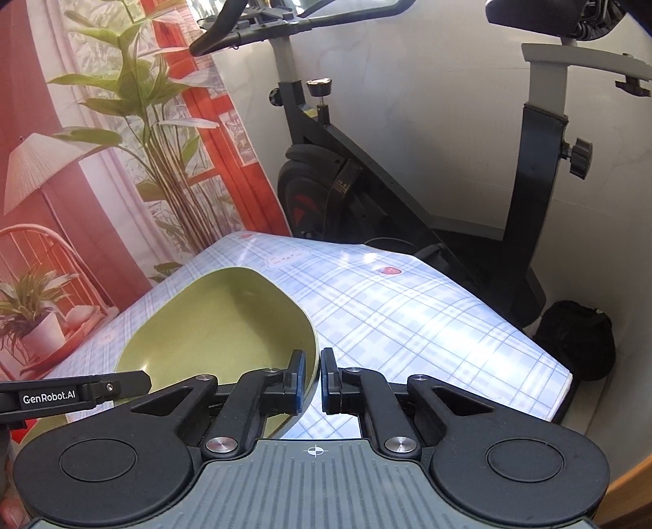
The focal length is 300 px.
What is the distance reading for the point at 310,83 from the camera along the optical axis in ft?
1.800

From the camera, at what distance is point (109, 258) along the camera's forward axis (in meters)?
0.605

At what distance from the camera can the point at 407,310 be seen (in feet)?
0.869

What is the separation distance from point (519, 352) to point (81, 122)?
0.822m

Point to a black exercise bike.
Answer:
[407,204]

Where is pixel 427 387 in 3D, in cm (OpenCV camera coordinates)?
(3.4, 3.1, 8.2)

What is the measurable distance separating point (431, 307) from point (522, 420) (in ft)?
0.703

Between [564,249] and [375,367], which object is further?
[564,249]

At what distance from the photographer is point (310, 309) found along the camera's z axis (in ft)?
1.037

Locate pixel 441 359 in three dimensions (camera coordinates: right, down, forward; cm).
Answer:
(9.8, 5.7, 21.1)

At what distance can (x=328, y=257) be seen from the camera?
1.314 ft

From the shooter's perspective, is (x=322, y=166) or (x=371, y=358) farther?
(x=322, y=166)

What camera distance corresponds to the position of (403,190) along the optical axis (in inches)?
23.17

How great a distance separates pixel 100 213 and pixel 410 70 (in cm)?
84.7

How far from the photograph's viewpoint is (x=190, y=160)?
0.632 metres

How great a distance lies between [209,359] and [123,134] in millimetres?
616

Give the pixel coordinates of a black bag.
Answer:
[578, 338]

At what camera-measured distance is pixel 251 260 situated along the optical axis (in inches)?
18.09

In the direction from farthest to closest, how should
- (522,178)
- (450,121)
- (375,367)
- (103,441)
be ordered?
(450,121), (522,178), (375,367), (103,441)
